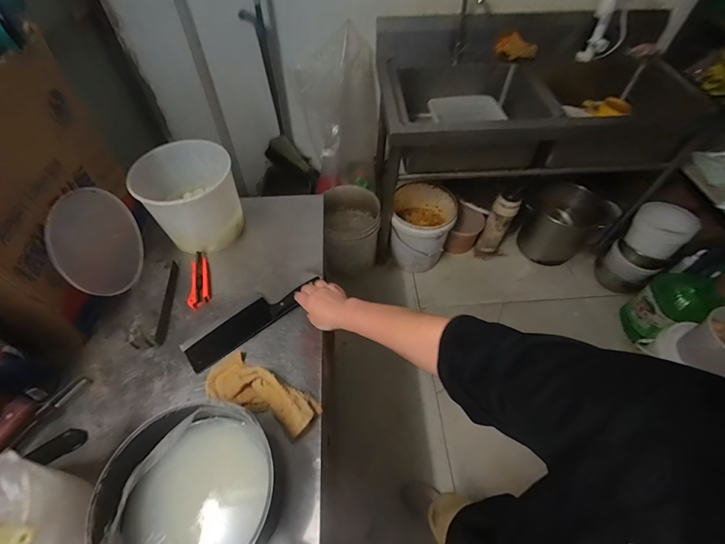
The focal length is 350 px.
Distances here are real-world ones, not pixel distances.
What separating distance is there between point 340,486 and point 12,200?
110.8 cm

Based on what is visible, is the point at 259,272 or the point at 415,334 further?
the point at 259,272

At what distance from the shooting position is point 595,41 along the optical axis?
1318mm

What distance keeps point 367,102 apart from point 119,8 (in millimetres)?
979

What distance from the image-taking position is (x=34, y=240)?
591mm

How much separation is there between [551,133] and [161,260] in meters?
1.231

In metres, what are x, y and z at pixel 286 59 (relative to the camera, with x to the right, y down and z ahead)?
(-0.320, -0.889, 1.468)

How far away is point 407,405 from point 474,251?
84.5 cm

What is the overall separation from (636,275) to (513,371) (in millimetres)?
1652

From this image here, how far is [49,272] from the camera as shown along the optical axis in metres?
0.608

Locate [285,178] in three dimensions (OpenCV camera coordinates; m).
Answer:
(-0.425, -0.517, 1.933)

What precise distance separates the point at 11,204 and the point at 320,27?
4.235ft

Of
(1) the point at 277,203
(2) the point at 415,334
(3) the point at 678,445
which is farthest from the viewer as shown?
(1) the point at 277,203

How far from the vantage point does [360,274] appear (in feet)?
5.695

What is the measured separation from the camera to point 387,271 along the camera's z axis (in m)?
1.781

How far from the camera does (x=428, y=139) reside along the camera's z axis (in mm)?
1182

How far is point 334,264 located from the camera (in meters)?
1.629

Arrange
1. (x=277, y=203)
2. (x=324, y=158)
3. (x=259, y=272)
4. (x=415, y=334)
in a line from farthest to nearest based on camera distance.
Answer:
1. (x=324, y=158)
2. (x=277, y=203)
3. (x=259, y=272)
4. (x=415, y=334)

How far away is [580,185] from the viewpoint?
160.6 cm

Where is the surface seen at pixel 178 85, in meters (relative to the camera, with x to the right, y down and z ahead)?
(-0.749, -0.760, 1.424)

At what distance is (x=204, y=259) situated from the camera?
814 millimetres

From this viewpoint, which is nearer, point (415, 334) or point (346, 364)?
point (415, 334)
